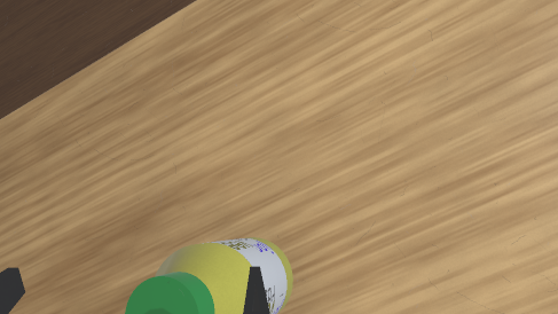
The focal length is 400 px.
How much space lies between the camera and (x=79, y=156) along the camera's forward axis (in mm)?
285

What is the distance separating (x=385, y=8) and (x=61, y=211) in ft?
0.83

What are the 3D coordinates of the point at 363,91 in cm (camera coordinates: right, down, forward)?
(5.0, -3.9, 23.8)

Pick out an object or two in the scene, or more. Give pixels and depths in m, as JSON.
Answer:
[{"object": "bottle", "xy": [203, 299], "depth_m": 0.145}]

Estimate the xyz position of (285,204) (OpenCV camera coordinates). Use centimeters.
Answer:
(0.4, 2.9, 24.0)

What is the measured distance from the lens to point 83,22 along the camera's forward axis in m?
1.10

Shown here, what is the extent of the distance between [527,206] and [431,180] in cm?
4.9

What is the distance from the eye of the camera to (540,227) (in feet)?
0.67

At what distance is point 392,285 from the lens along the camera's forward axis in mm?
217

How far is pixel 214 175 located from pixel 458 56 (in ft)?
0.53

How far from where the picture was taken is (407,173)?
224 mm

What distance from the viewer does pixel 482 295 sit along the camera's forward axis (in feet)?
0.67

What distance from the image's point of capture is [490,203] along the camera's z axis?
0.691 ft

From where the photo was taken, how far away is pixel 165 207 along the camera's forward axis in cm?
26.1
